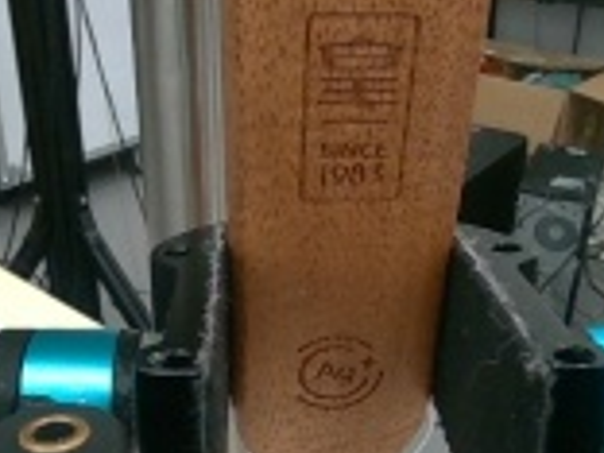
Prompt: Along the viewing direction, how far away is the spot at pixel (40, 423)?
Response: 6.7 cm

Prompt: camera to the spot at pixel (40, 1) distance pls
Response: 145.5 cm

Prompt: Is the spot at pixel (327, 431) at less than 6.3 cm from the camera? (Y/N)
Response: N

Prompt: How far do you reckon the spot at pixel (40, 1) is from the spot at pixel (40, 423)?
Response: 151.0 cm

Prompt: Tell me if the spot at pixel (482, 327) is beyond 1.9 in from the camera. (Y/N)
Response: Y

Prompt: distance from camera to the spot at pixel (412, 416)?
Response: 10.0 cm

